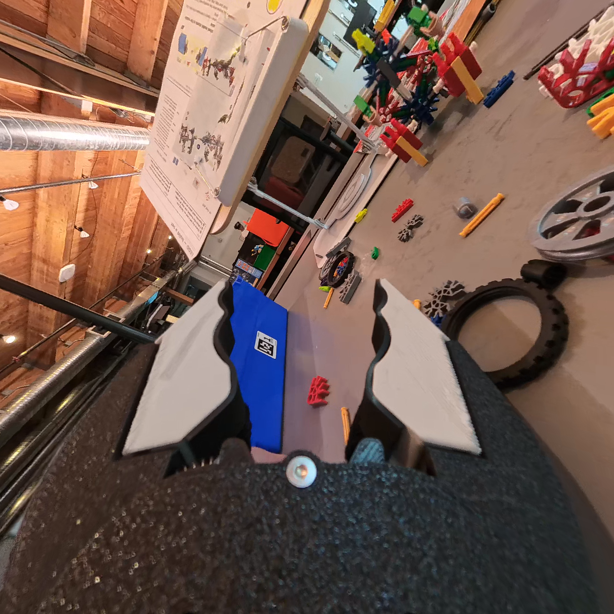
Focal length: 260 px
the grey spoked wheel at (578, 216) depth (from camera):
3.5 in
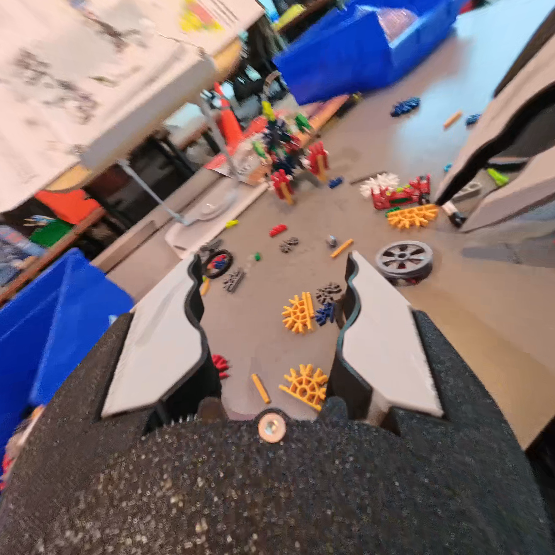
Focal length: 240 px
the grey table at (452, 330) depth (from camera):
5.7 in
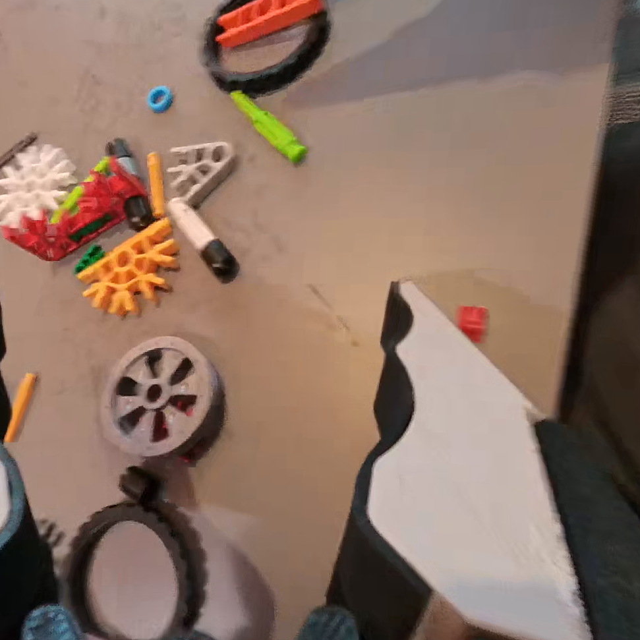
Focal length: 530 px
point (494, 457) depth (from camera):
3.4 in
